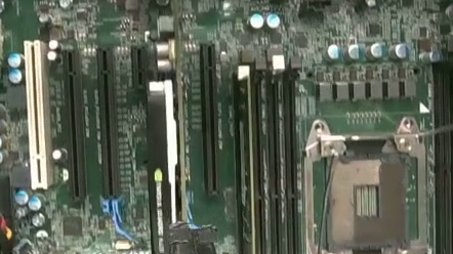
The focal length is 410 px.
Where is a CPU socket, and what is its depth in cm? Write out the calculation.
Pixel: (372, 239)
Edges: (304, 203), (425, 200)
Size in pixels = √((425 - 304)² + (203 - 200)²) = 121 px
Real size ≈ 7.7 cm
Depth = focal length · real size / size in pixels = 410 · 7.7 / 121 = 26.1 cm
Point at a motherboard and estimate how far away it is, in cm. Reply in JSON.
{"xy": [263, 108], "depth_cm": 24.5}
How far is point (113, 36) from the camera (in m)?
0.245
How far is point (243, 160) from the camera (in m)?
0.245
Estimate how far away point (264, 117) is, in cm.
24.6
